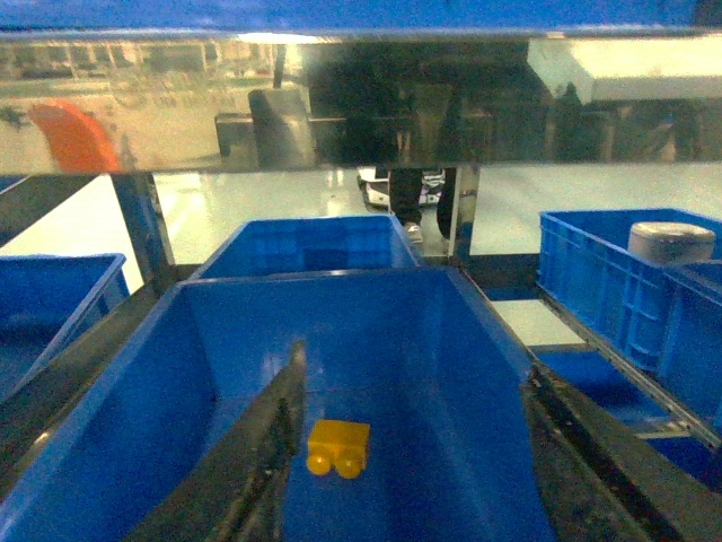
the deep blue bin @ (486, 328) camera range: 17.5 in.
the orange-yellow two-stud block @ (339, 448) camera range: 19.3 in.
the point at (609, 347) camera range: 30.4 in.
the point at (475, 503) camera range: 17.8 in.
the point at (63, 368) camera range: 25.9 in.
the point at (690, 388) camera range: 23.5 in.
